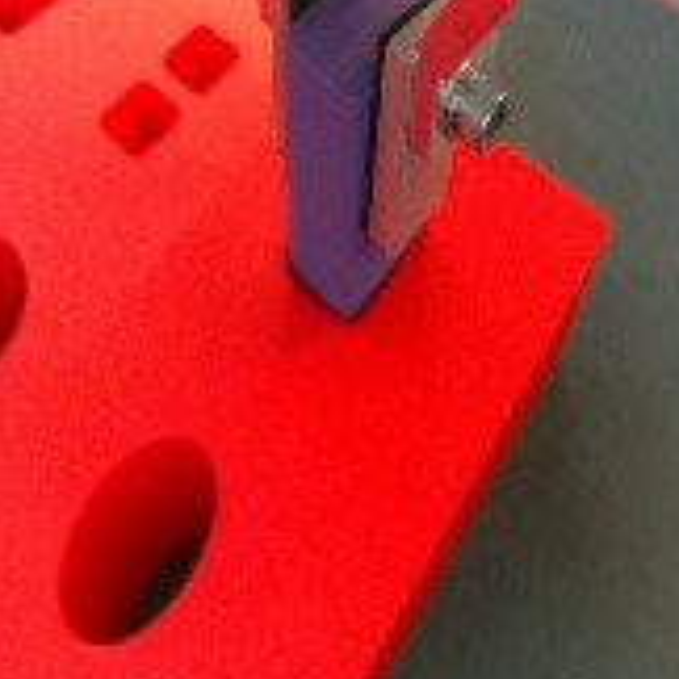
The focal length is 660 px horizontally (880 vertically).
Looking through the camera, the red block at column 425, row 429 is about 14.5cm away.
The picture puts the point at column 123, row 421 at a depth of 14.5cm.
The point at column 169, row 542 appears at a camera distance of 17.3cm.
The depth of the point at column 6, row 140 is 17.9cm.
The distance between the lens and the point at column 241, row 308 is 15.7cm.
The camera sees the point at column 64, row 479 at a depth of 13.9cm.
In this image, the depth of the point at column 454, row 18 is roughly 10.3cm.
